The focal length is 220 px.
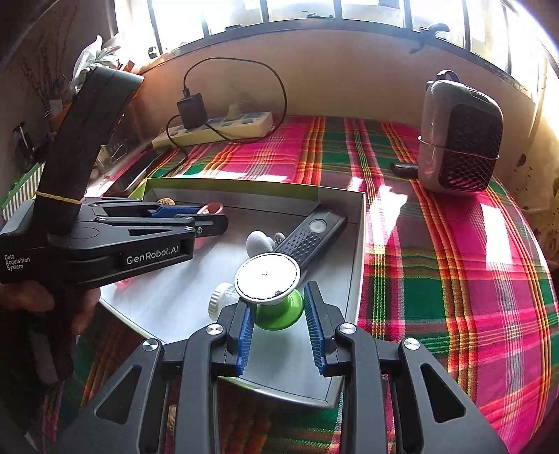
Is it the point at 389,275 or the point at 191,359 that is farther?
the point at 389,275

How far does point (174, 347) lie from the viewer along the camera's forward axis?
0.071 m

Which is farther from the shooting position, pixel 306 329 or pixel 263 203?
pixel 263 203

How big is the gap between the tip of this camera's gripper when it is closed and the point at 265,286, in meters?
0.032

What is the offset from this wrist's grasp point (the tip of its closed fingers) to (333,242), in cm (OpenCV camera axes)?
(4.0, -3.0, 2.7)

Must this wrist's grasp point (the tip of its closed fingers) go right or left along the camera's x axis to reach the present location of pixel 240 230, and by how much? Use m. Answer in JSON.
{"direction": "left", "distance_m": 0.036}

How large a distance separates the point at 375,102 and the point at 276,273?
419 mm

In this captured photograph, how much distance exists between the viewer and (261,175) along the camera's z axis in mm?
253

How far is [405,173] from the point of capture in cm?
22.9

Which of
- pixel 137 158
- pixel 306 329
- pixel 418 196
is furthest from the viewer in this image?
pixel 137 158

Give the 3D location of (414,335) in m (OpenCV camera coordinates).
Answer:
(0.091, 0.068, 0.112)

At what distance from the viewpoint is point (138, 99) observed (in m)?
0.407

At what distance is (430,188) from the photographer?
7.72 inches

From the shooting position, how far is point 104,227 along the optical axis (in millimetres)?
80

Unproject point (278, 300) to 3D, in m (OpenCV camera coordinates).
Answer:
(0.000, 0.031, 0.095)

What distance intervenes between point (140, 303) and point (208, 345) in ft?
0.404

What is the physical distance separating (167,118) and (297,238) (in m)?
0.543

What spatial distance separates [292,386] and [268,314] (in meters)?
0.049

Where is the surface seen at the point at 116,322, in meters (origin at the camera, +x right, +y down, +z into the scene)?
(-0.142, 0.078, 0.137)

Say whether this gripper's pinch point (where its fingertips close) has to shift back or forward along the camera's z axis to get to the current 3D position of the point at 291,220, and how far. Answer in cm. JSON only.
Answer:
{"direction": "forward", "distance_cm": 6.1}

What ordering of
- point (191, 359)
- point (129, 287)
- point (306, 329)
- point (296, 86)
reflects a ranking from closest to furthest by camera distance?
point (191, 359) < point (306, 329) < point (129, 287) < point (296, 86)

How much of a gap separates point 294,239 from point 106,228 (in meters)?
0.118

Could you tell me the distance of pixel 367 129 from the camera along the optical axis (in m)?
0.336

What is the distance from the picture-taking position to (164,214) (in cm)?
15.9

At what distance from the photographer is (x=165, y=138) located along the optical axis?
1.204 ft

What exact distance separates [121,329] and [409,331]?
22.4 centimetres

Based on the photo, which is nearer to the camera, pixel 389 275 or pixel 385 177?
pixel 389 275
